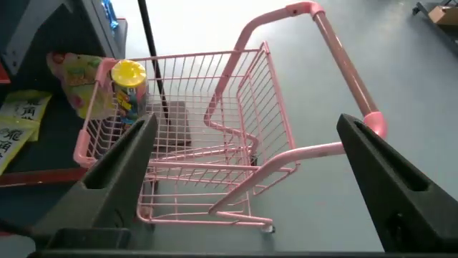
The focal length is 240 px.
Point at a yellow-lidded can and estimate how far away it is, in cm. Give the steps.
Position in the image: (127, 70)
Opposite edges: (116, 96), (146, 89)
Size in pixels = √((146 − 116)² + (96 − 89)²) = 31 px
Physical size ≈ 6.9 cm
Distance = focal length × physical size ÷ size in pixels = 240 × 6.9 ÷ 31 = 53.4 cm
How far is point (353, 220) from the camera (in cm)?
125.8
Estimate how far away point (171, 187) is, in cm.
121.4
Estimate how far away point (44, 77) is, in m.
0.751
